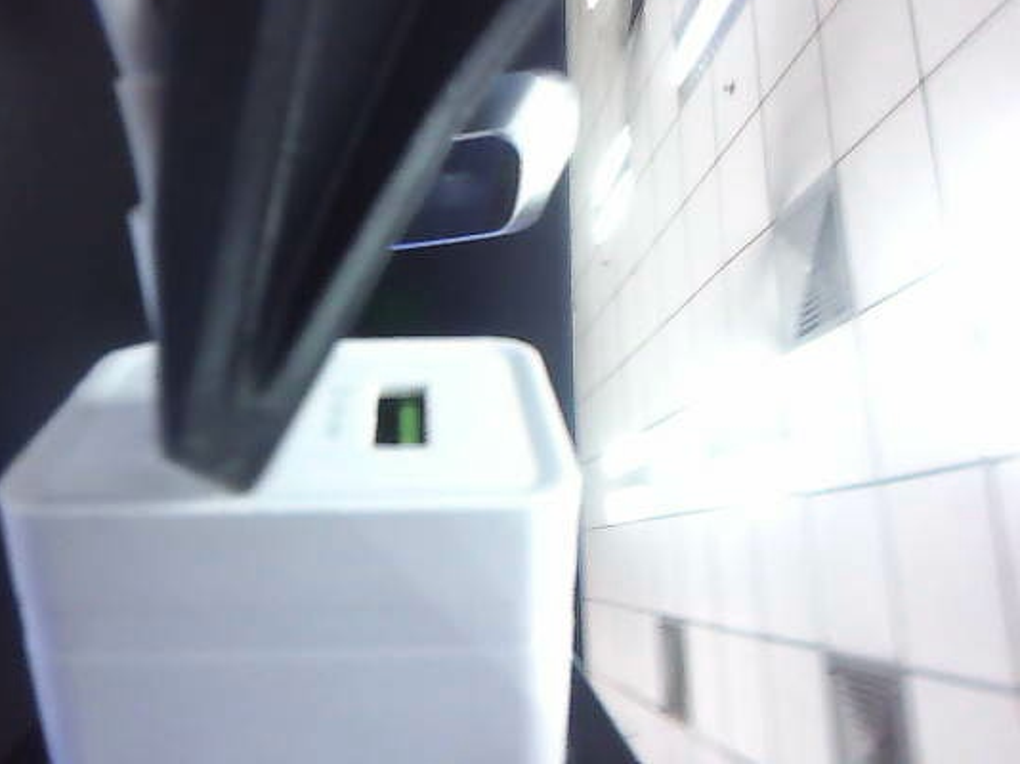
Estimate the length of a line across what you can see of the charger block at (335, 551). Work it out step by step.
Actual span ≈ 4.7 cm
Opposite edges: (6, 551), (575, 551)
Span in pixels = 575 − 6 = 569 px
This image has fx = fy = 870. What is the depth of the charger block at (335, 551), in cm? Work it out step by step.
Depth = focal length × actual span ÷ span in pixels = 870 × 4.7 ÷ 569 = 7.2 cm
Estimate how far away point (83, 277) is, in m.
0.483
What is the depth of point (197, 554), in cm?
7.2
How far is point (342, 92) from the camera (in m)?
0.075
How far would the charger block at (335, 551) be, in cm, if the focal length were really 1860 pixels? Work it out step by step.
Depth = focal length × actual span ÷ span in pixels = 1860 × 4.7 ÷ 569 = 15.4 cm
